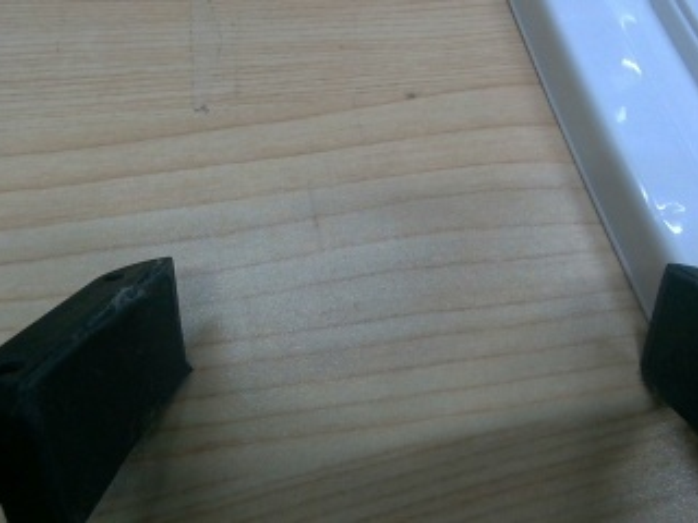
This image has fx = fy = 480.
depth reading for pixel <308, 399>: 0.094 metres.
farther from camera (pixel <79, 369> vs pixel <371, 101>): Pixel <371, 101>.
which farther pixel <354, 393> or pixel <210, 49>: Pixel <210, 49>.
dist pixel <354, 393> to pixel <308, 399>: 0.009 metres.
pixel <579, 147> depth (from camera): 0.116 metres.
pixel <16, 247> camera depth: 0.111 metres.
